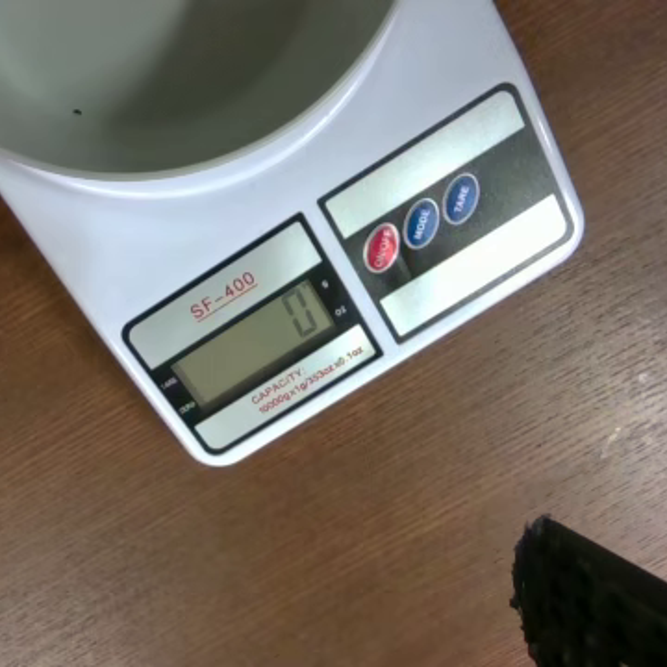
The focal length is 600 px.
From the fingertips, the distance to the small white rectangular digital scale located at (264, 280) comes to 4.3 inches.
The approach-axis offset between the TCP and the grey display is 4.2 inches.
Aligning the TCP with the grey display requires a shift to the right.
